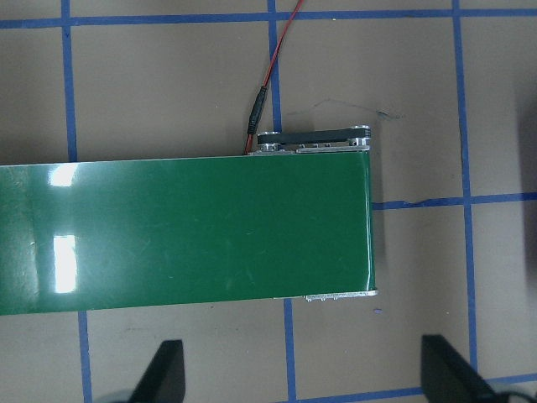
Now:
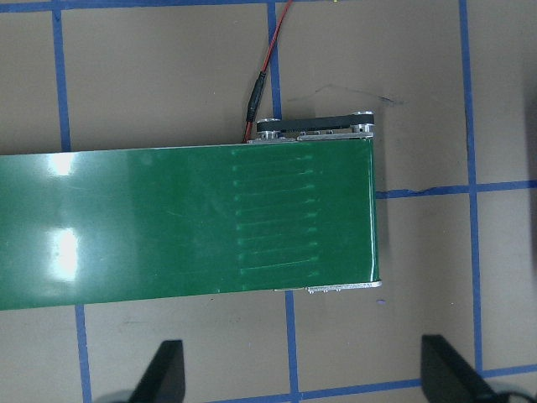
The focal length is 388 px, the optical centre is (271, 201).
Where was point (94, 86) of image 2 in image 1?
[101, 98]
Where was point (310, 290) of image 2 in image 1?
[308, 298]
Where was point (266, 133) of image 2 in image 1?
[266, 145]
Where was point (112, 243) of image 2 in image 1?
[116, 251]
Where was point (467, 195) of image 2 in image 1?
[462, 207]
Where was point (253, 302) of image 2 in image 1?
[253, 310]
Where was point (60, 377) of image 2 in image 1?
[62, 382]
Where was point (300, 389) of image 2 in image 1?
[298, 397]
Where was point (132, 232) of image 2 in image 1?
[137, 240]
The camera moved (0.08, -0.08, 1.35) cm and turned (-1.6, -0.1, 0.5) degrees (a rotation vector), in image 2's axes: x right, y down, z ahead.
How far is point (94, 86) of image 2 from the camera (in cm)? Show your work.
Same point in image 1: (101, 98)
Lens distortion: small
Without the rotation = (101, 98) rotated by (1.6, 0.1, -0.5) degrees = (100, 88)
Shift in x = 100 - 94 = 6 px, too small to triangulate
Depth ≈ 43.8 cm
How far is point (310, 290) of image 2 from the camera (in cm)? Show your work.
Same point in image 1: (308, 298)
Lens distortion: small
Without the rotation = (308, 298) rotated by (1.6, 0.1, -0.5) degrees = (309, 286)
Shift in y = 286 - 290 = -4 px, too small to triangulate
Depth ≈ 40.7 cm
